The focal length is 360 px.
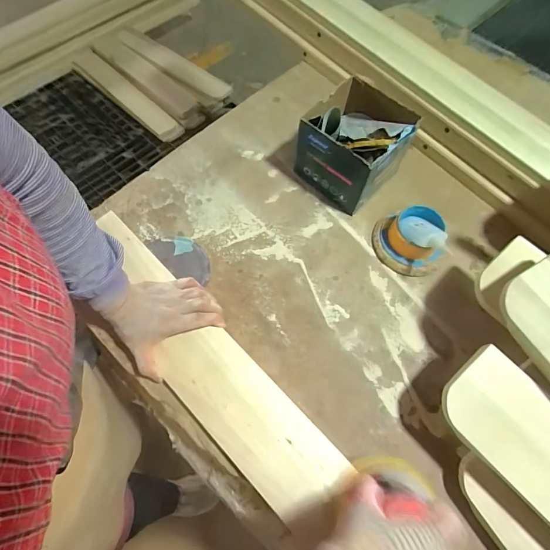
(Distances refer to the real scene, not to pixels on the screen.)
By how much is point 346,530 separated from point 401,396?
0.209 m

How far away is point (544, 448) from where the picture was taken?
386 mm

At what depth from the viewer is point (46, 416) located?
0.192 m

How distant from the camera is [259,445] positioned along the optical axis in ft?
1.435

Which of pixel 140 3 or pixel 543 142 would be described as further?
pixel 140 3

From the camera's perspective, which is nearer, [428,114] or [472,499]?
[472,499]

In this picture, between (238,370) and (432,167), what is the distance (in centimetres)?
49.0

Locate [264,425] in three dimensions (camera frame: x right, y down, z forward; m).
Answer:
(-0.013, 0.186, 0.443)

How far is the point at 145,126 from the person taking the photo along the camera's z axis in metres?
1.456

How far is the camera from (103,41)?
155.8 cm

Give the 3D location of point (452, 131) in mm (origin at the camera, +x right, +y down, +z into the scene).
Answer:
(298, -240, 601)

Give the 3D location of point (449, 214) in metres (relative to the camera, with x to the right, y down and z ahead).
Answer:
(0.293, -0.102, 0.602)

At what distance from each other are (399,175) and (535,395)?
1.315 feet

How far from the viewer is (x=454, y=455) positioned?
0.450 meters

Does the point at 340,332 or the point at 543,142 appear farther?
the point at 543,142

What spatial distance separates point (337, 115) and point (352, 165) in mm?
73

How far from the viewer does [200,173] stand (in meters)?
0.610

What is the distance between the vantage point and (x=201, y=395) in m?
0.457

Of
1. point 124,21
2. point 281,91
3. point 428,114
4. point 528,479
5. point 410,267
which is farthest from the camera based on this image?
point 124,21

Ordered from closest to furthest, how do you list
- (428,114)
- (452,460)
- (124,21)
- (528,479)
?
(528,479) → (452,460) → (428,114) → (124,21)

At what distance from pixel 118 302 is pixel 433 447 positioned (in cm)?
43.3

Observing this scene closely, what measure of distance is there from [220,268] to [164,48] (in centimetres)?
143.2

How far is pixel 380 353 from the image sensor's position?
1.646ft
